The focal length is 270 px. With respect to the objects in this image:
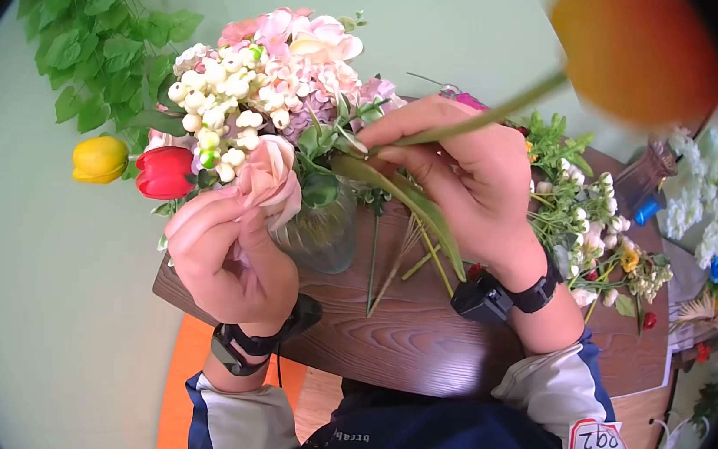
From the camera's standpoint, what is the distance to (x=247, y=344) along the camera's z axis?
214 millimetres

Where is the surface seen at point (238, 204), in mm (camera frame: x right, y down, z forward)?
(-63, -11, 128)

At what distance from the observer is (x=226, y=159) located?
0.415 feet

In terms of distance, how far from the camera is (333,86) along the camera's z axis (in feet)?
0.49

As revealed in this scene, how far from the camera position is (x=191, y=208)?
0.12m

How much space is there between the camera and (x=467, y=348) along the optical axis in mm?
338

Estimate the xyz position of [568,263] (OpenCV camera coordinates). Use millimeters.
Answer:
(317, 54, 307)

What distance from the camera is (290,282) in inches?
6.64

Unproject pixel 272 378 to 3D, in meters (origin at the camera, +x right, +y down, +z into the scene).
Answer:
(-0.249, 0.444, 0.647)

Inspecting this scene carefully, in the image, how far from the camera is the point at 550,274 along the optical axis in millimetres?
170

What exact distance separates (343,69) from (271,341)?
0.23 metres

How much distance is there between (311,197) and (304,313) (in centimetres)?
14.3

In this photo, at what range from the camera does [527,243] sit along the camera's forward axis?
15.3 centimetres

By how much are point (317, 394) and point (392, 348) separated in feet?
2.67

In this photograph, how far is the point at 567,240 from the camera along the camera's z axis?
308 mm

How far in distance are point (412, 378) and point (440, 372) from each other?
0.04m
